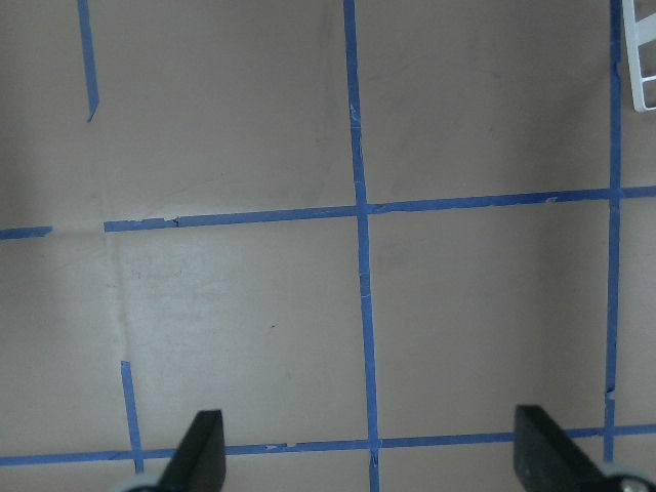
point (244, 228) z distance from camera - 17.9 inches
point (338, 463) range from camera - 19.2 inches
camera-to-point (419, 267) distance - 18.0 inches
